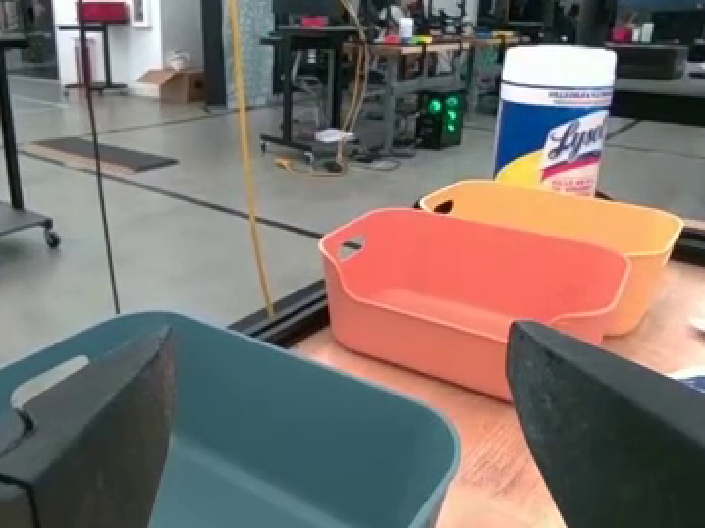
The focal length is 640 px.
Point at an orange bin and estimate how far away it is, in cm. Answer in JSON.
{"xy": [444, 277], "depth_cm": 55.7}
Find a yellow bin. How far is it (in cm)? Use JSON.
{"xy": [637, 230], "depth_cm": 57.7}
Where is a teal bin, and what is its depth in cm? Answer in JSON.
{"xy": [309, 470], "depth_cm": 32.0}
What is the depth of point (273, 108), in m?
4.743
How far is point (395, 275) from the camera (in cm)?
57.3
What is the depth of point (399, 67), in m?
4.342
